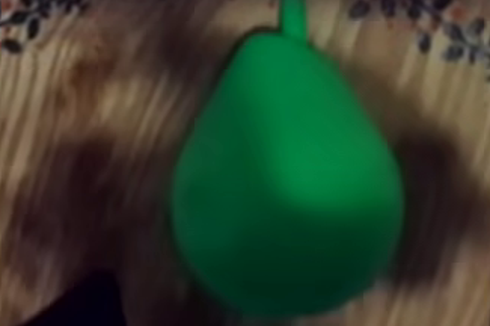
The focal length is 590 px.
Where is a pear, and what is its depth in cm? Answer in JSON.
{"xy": [288, 183], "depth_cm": 13.8}
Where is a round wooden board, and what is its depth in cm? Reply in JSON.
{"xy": [67, 71], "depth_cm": 18.3}
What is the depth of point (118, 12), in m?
0.18
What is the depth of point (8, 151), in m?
0.19
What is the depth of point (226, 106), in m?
0.15
